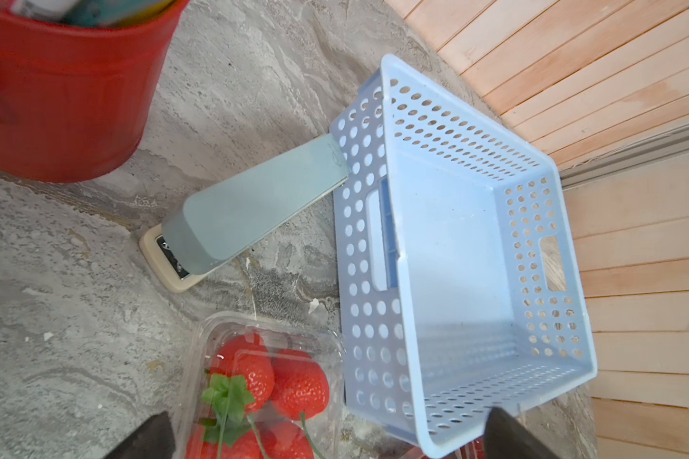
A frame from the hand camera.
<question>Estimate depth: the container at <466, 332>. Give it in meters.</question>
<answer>The camera is separated from the container at <466, 332> by 0.365 meters.</answer>
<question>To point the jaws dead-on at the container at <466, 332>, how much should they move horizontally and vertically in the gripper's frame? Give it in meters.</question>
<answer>The in-plane displacement from the gripper axis to the container at <466, 332> amounts to 0.160 meters to the right and 0.163 meters down.</answer>
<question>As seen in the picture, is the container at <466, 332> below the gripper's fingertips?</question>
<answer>No.</answer>
